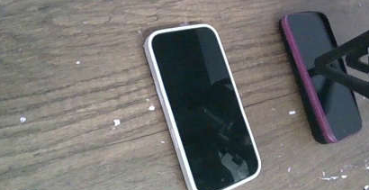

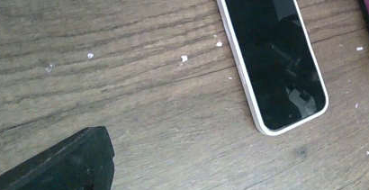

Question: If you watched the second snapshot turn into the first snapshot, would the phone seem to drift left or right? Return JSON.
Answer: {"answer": "left"}

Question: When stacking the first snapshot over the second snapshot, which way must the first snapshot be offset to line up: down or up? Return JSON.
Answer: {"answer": "up"}

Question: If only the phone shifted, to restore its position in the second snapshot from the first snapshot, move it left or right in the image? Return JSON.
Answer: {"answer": "right"}

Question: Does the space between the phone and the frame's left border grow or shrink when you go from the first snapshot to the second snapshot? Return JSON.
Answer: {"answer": "grow"}

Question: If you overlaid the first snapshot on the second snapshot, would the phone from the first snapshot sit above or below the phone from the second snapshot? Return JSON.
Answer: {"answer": "below"}

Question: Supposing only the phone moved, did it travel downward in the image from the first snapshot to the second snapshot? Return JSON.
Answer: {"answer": "no"}

